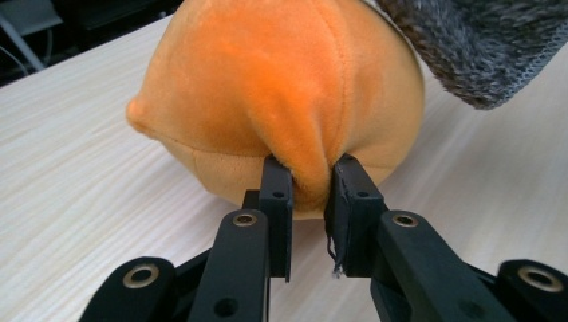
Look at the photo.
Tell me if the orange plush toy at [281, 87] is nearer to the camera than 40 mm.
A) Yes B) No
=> B) No
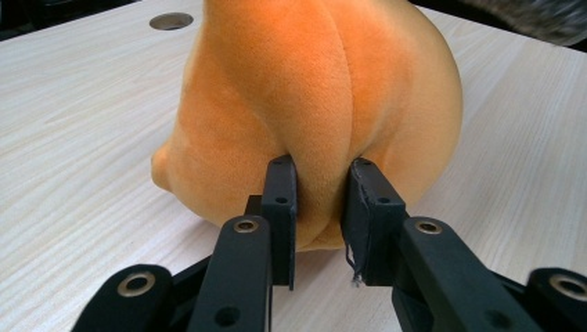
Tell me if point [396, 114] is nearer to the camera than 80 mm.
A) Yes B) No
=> B) No
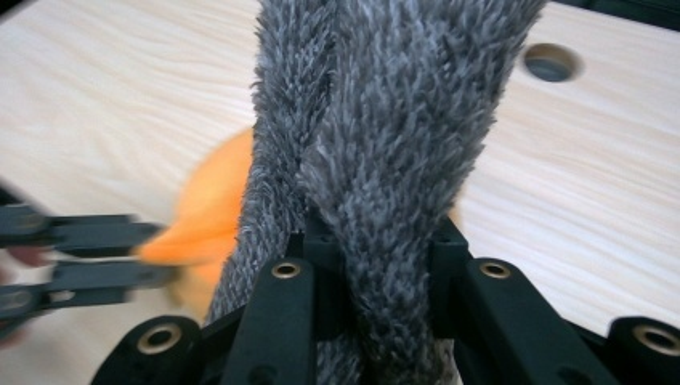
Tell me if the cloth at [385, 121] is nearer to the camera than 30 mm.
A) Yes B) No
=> B) No
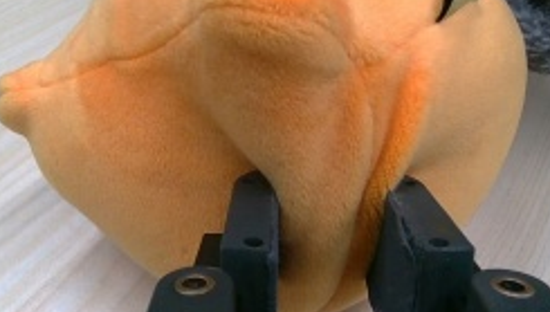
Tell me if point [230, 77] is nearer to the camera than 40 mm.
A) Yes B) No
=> B) No
